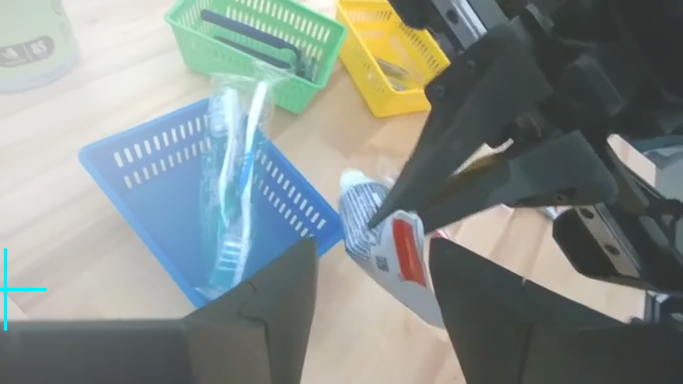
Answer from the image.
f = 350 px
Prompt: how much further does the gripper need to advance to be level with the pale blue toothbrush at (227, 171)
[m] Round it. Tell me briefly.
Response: Approximately 0.15 meters.

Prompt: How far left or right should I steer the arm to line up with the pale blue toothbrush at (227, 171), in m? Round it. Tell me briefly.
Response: Looks like 0.10 meters left.

